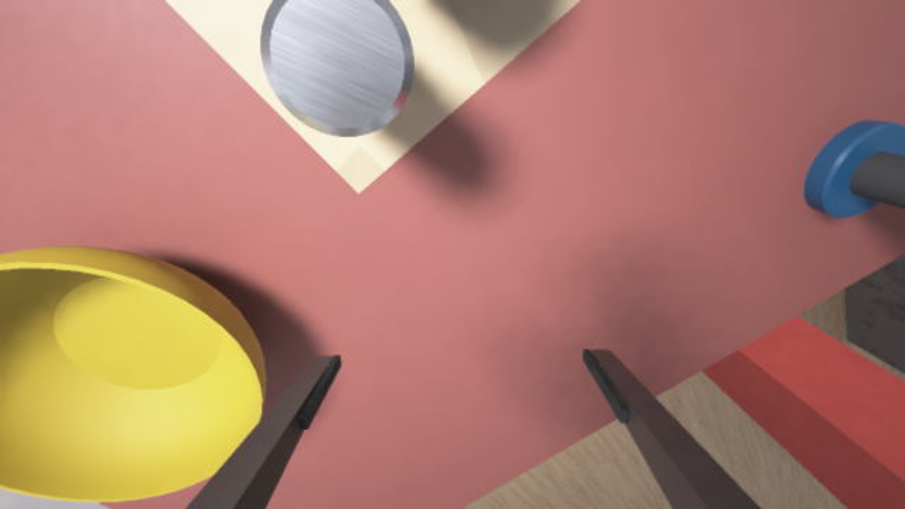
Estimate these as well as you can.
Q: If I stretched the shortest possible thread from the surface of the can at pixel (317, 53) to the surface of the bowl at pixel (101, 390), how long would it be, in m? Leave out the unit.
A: 0.142
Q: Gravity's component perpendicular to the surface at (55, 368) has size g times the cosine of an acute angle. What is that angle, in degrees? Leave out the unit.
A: 32
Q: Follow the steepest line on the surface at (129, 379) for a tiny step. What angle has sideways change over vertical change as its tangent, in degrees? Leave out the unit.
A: 90
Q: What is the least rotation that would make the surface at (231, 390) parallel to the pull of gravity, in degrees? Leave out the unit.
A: 48
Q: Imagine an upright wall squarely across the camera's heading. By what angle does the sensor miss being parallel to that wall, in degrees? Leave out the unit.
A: 61
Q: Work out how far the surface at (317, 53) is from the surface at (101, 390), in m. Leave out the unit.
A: 0.354
